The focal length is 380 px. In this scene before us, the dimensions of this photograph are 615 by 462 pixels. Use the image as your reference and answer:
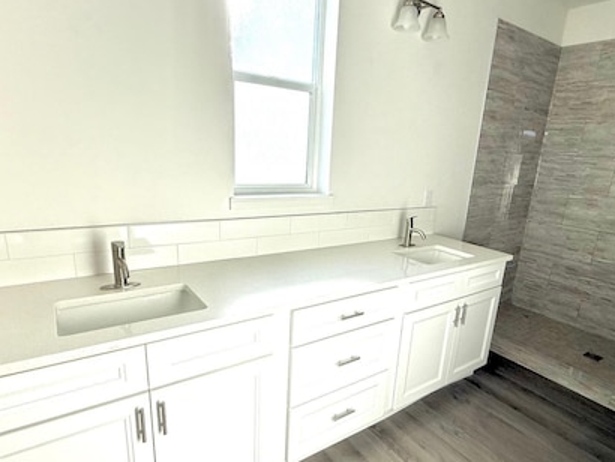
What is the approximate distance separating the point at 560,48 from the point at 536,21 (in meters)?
0.43

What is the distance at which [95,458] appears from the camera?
1.14 metres

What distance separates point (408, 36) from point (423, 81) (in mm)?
272

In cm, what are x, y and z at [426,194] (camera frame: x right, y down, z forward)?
(83, -24, 256)

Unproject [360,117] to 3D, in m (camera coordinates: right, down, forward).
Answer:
(0.31, -0.62, 2.15)

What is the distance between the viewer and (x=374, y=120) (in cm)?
221

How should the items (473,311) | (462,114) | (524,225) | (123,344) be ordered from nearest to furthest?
(123,344) < (473,311) < (462,114) < (524,225)

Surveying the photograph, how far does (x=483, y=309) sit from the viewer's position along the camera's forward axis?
7.35ft

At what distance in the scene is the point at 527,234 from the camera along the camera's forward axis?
3.28m

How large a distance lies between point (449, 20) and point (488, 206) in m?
1.37

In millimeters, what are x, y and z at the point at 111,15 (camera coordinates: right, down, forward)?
(-698, -770, 1488)

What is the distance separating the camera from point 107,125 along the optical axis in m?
1.54

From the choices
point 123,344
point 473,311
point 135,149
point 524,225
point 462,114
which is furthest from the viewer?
point 524,225

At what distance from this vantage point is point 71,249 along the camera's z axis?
153 cm

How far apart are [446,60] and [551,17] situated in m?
1.25

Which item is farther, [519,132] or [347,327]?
[519,132]

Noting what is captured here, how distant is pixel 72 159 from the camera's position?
1.50m

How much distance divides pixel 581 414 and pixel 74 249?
283cm

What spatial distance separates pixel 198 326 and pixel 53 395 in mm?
408

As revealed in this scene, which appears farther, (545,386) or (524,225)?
(524,225)

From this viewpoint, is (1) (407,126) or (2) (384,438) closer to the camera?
(2) (384,438)

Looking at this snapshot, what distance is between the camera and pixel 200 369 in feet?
4.17

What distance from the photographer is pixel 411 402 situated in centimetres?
205
